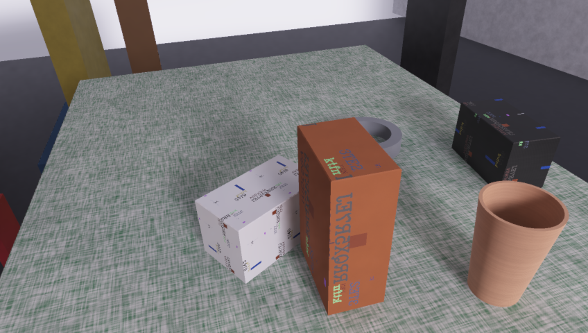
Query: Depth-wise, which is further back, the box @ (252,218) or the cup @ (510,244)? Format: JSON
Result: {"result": "box"}
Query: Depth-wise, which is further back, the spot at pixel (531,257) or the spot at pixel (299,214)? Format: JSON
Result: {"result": "spot at pixel (299,214)"}
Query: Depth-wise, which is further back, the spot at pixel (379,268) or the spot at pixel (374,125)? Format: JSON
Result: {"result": "spot at pixel (374,125)"}
